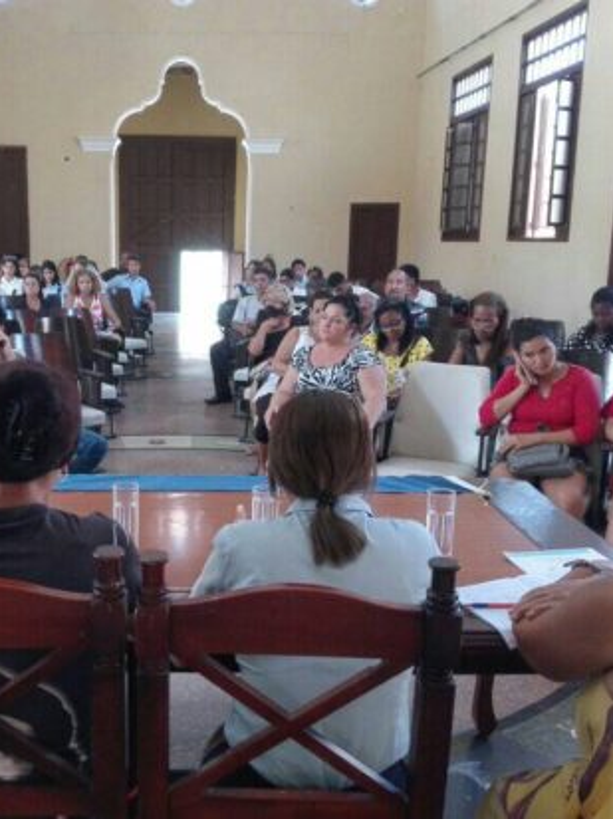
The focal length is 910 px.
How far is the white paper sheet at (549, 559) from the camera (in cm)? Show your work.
Endpoints: (511, 563), (606, 558)
Physical size ≈ 19.8 cm
Apparent size = √((606 − 511)² + (563 − 558)²) = 95 px
Depth = focal length × physical size / apparent size = 910 × 19.8 / 95 = 189.7 cm
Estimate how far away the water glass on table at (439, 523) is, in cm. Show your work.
Endpoints: (445, 489), (441, 555)
Physical size ≈ 14.4 cm
Apparent size = √((445 − 441)² + (555 − 489)²) = 66 px
Depth = focal length × physical size / apparent size = 910 × 14.4 / 66 = 198.5 cm
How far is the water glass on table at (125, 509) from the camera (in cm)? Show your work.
Endpoints: (133, 480), (133, 543)
Physical size ≈ 14.9 cm
Apparent size = 543 − 480 = 63 px
Depth = focal length × physical size / apparent size = 910 × 14.9 / 63 = 215.2 cm
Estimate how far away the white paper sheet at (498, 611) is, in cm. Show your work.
Endpoints: (547, 578), (508, 647)
Physical size ≈ 14.7 cm
Apparent size = √((547 − 508)² + (647 − 578)²) = 79 px
Depth = focal length × physical size / apparent size = 910 × 14.7 / 79 = 169.3 cm
